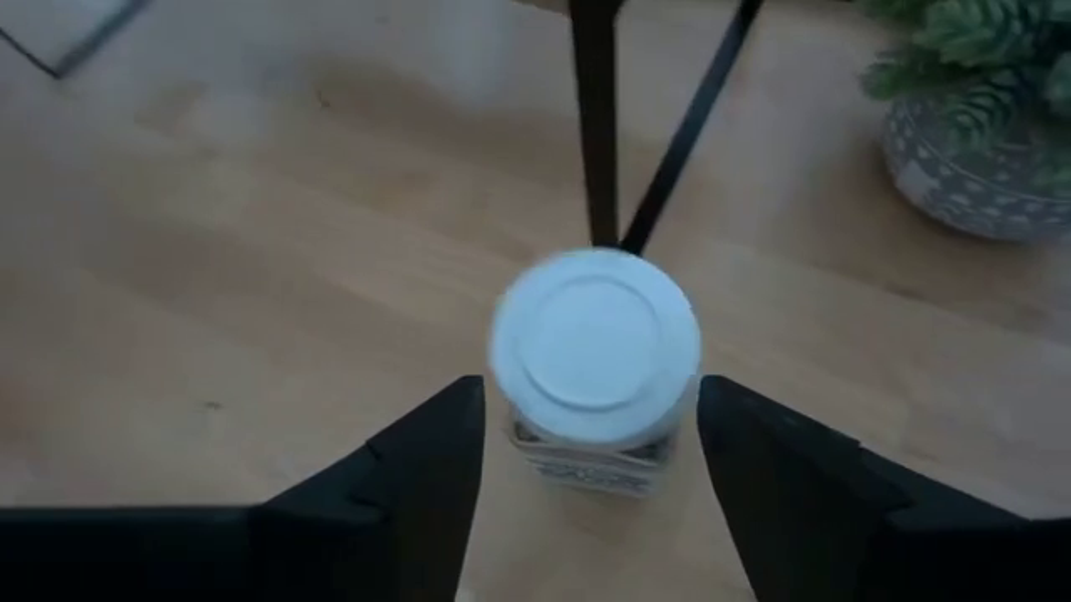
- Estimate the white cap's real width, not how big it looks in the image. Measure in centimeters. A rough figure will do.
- 4 centimetres.
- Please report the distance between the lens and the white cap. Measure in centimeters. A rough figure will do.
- 11 centimetres.
